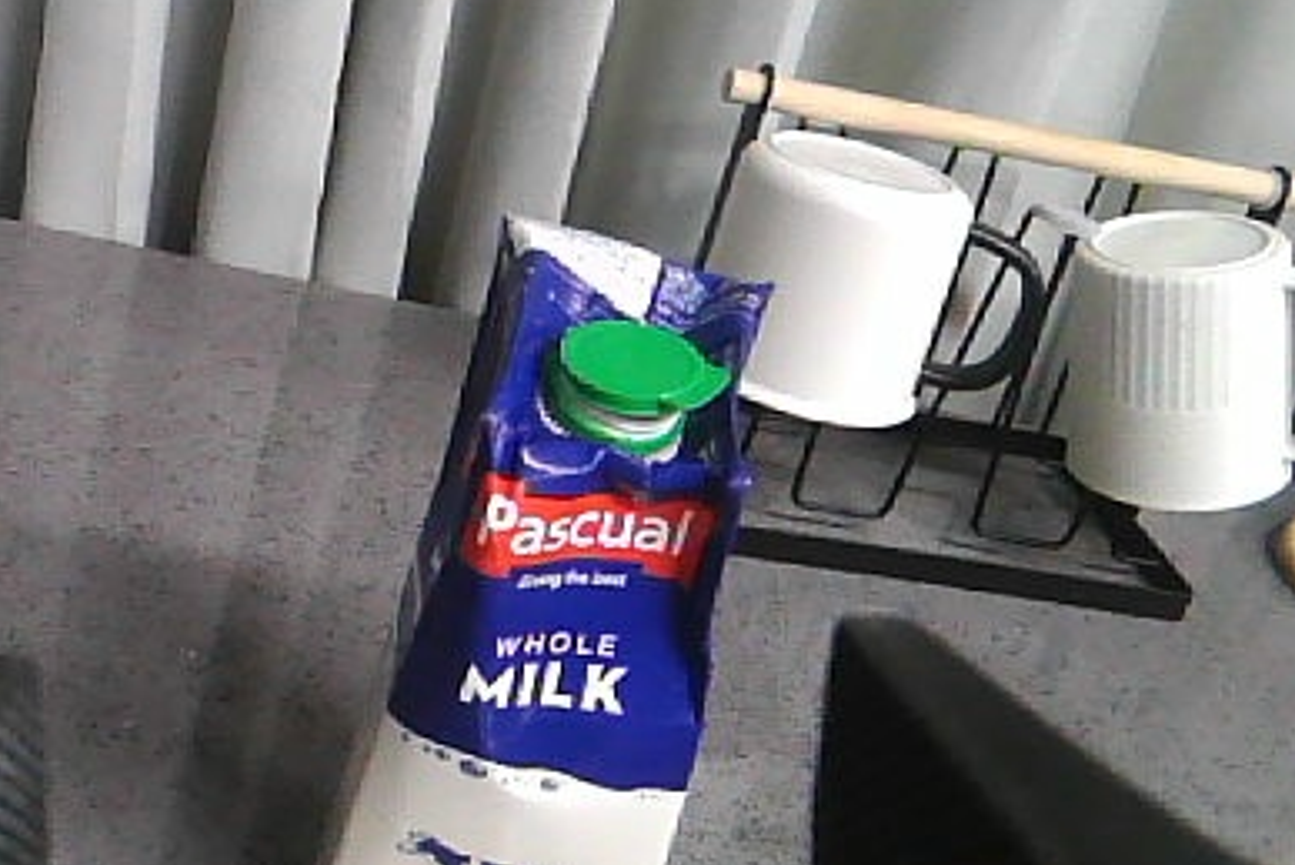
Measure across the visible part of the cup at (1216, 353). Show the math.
True span ~ 11.4 cm
Edges: (1211, 507), (1221, 214)
Apparent span = sqrt((1221 - 1211)**2 + (507 - 214)**2) = 293 px
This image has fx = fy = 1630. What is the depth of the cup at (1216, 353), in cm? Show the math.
Depth = focal length * true span / apparent span = 1630 * 11.4 / 293 = 63.4 cm
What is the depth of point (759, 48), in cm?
73.7
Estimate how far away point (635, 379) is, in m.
0.331
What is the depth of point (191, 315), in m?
0.730
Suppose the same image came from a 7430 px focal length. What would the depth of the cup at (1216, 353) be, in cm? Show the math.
Depth = focal length * true span / apparent span = 7430 * 11.4 / 293 = 289.1 cm
